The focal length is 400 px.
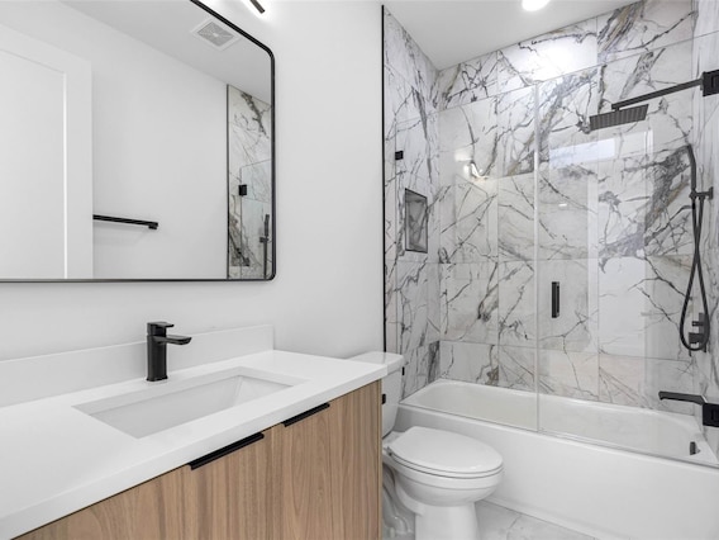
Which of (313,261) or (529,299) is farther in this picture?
(529,299)

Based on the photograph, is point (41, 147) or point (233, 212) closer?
point (41, 147)

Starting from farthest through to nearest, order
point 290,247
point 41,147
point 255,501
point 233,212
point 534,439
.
1. point 534,439
2. point 290,247
3. point 233,212
4. point 41,147
5. point 255,501

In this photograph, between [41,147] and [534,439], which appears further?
[534,439]

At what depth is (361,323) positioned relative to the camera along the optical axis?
2084 millimetres

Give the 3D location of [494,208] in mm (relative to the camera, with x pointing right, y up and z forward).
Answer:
(848, 386, 2503)

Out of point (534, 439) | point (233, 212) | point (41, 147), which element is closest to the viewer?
point (41, 147)

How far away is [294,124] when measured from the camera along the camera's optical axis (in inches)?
64.9

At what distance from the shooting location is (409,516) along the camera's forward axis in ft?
5.93

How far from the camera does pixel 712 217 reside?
1721mm

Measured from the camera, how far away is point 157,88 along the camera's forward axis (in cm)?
118

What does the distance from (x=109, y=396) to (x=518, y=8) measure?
110 inches

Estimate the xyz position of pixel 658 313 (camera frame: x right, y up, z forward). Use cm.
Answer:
(146, -21, 193)

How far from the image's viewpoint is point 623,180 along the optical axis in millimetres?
1991

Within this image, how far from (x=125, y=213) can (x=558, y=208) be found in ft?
6.56

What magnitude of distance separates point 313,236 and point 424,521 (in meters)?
1.27

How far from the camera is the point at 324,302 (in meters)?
1.81

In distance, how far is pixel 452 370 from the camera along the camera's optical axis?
2.69 meters

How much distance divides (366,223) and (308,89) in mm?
722

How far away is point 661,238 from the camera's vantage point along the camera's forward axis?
1.94 m

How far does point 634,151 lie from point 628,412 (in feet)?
4.26

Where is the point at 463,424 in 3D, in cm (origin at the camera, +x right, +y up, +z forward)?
(55, -81, 209)

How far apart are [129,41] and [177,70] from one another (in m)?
0.14
